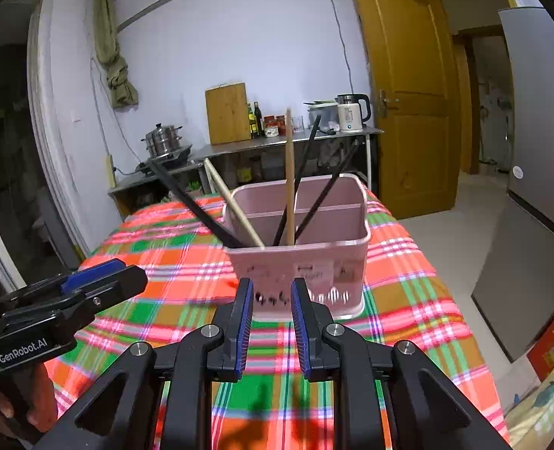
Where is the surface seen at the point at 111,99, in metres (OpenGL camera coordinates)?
(-1.266, 0.983, -1.281)

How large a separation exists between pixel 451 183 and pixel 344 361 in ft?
6.978

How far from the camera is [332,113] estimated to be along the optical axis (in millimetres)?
1396

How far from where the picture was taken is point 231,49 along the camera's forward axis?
4.427 feet

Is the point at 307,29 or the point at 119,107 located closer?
the point at 307,29

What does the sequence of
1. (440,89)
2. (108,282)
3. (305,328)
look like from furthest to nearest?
(440,89), (108,282), (305,328)

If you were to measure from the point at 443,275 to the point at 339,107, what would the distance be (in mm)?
1172

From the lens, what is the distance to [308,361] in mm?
67

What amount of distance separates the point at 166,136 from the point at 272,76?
0.863m

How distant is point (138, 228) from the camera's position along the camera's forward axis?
0.580 metres

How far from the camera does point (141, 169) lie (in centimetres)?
130.6

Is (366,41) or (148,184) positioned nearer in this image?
(366,41)

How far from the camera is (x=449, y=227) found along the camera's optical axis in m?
1.469

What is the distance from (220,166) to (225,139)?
0.739ft

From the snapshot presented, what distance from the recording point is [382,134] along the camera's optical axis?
1344 mm

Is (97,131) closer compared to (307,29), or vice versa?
(97,131)

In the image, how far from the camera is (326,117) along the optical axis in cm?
143.9

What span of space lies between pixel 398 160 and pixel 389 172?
0.344 ft

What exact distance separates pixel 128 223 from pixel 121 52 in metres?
1.721

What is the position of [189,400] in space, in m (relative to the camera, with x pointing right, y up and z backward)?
(-0.022, -0.046, -0.046)

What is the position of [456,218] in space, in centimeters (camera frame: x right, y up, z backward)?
(151.8, 6.1, -155.2)

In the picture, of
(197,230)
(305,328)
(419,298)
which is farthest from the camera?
(197,230)

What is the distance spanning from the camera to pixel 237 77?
4.784 feet
